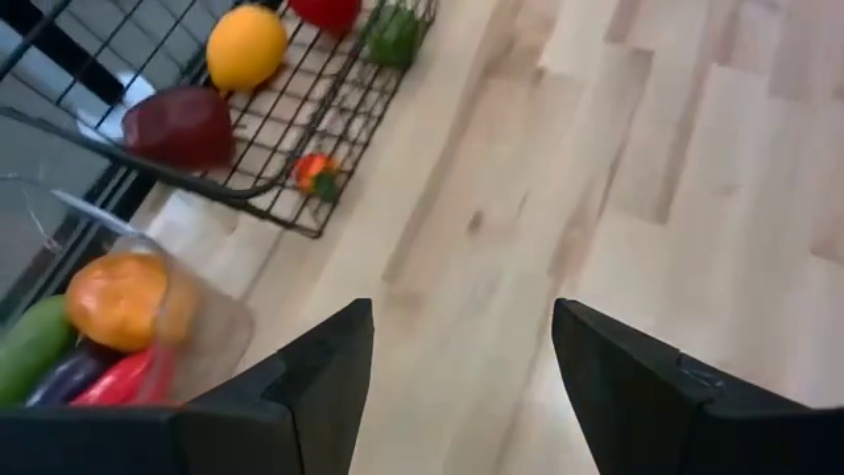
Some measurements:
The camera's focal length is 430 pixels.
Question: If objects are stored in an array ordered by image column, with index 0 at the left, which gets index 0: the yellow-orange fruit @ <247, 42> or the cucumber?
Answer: the cucumber

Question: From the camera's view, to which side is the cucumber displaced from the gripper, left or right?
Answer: left

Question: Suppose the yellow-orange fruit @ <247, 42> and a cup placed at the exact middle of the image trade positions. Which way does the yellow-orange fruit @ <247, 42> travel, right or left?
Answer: right

